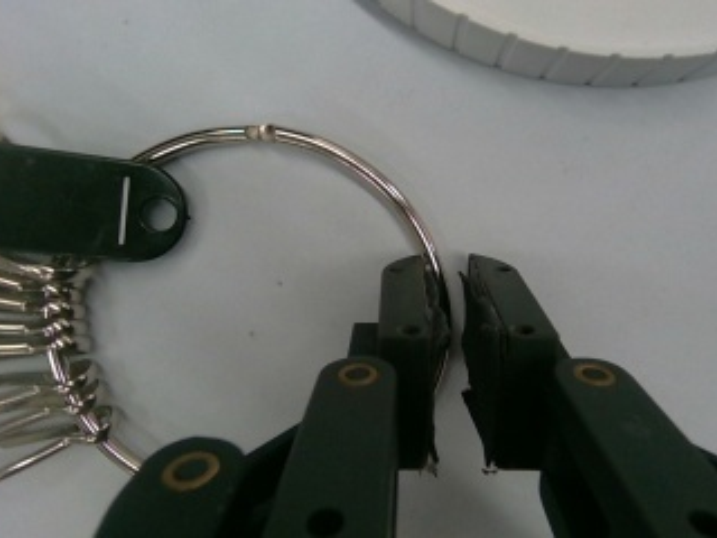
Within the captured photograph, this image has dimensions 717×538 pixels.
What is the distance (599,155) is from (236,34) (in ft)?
0.28

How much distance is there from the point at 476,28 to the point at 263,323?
77 mm

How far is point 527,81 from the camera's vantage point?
104 mm

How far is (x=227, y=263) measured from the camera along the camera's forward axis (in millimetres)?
113

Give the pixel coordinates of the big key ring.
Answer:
(348, 160)

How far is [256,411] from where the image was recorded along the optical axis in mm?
114

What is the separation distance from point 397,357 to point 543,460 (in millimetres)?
28

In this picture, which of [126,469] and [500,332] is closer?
[500,332]

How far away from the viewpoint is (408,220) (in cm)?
10.7

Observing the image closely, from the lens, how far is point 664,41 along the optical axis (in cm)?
8.8

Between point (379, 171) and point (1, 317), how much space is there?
8.8 centimetres

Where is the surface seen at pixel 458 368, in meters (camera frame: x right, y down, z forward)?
(0.022, 0.021, 0.103)

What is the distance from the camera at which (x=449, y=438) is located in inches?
4.32

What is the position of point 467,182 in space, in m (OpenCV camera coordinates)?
(0.024, -0.019, 0.106)

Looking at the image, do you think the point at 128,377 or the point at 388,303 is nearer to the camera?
the point at 388,303

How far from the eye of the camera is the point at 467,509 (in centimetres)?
11.0

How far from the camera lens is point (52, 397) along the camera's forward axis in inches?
4.45

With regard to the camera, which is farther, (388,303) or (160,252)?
(160,252)
